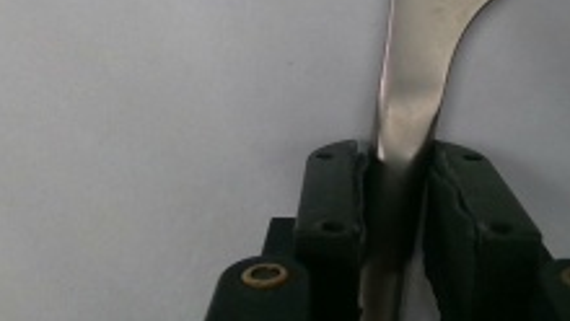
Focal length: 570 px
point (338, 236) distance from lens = 6.7 centimeters
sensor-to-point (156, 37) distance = 10.5 centimeters
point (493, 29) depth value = 9.4 centimeters
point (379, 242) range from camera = 8.9 centimeters
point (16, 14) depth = 10.7 centimeters
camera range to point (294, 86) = 10.4 centimeters
